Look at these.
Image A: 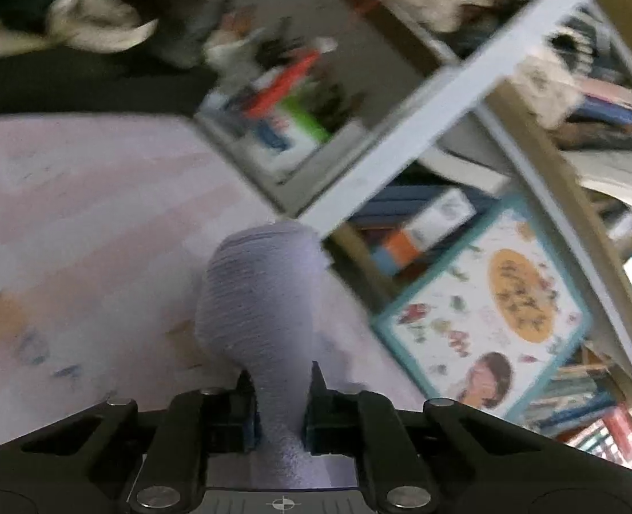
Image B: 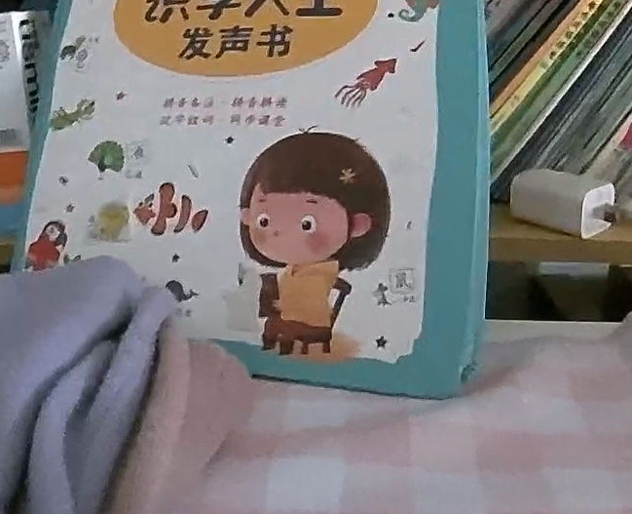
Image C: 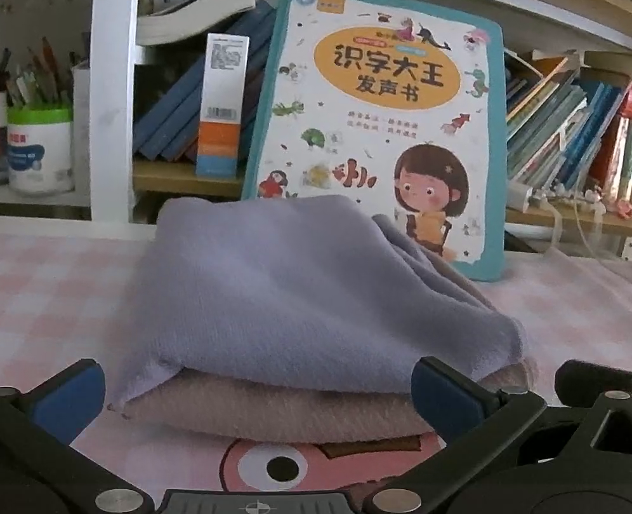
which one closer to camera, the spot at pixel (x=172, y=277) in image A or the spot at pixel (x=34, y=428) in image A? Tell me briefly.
It's the spot at pixel (x=34, y=428) in image A.
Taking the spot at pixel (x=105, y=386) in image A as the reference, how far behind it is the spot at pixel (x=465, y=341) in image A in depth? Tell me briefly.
The spot at pixel (x=465, y=341) in image A is farther by 33.8 cm.
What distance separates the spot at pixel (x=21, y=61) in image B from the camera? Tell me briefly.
39.4 cm or so.
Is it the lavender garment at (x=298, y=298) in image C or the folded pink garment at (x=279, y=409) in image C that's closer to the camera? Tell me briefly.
Looks like the folded pink garment.
